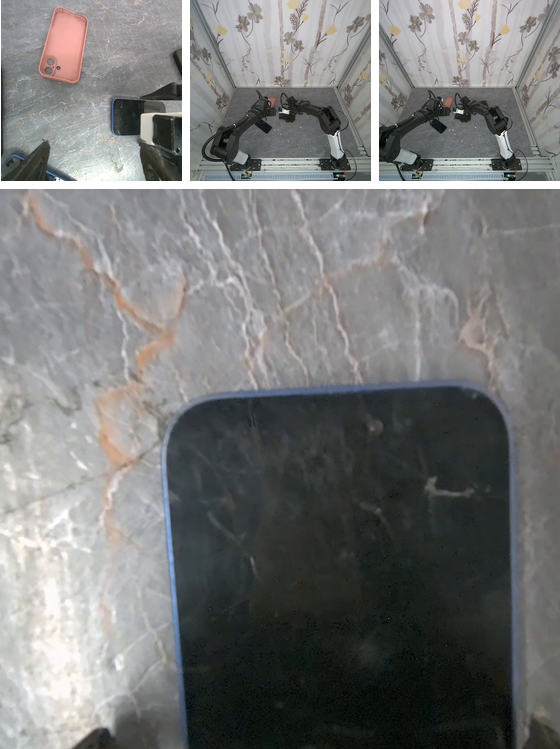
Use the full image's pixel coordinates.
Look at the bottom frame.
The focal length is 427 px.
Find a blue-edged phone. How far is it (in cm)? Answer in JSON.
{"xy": [342, 606], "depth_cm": 9.1}
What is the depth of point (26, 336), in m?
0.09
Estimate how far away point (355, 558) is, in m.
0.09
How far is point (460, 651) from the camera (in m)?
0.09
